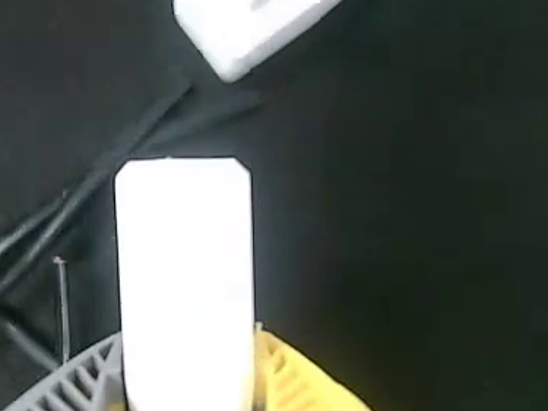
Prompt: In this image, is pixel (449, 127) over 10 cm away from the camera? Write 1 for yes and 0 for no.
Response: 1

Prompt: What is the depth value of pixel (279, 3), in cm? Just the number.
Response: 17.7

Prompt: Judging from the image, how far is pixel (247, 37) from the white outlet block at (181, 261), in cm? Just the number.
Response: 8.9

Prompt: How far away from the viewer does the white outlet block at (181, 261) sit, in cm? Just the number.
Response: 10.6

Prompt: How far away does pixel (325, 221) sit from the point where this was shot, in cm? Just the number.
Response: 19.4

